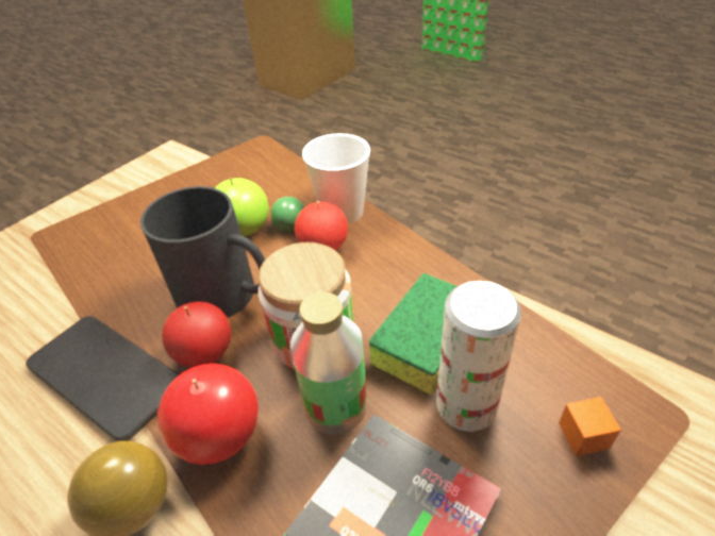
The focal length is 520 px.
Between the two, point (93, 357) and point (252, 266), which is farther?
point (252, 266)

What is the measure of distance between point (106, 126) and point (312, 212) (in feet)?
6.282

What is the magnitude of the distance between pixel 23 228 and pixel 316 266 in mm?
457

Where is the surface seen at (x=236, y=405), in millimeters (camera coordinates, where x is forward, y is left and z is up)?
(404, 92, -106)

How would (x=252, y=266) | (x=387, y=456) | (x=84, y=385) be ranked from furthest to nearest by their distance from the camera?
(x=252, y=266) > (x=84, y=385) > (x=387, y=456)

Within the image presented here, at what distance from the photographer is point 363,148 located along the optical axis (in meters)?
0.623

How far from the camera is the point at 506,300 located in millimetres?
367

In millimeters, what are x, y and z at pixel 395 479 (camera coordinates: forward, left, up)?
(406, -30, -164)

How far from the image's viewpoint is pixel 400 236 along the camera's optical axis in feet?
2.063

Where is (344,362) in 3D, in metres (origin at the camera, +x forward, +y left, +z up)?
(0.385, 0.010, -0.069)

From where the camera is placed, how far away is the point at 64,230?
0.674 metres

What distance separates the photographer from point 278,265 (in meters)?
0.461

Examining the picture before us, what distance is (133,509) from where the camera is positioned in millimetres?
366

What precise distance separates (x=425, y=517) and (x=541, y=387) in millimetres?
162

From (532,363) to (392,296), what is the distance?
15.8cm

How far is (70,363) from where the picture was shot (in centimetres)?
50.9

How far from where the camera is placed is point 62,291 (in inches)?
23.41

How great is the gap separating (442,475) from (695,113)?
215.1 cm

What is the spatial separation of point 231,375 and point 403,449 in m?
0.151

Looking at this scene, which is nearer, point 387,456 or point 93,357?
point 387,456

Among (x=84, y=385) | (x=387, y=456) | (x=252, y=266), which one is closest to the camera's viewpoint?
(x=387, y=456)

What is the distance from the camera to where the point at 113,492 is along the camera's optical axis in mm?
361
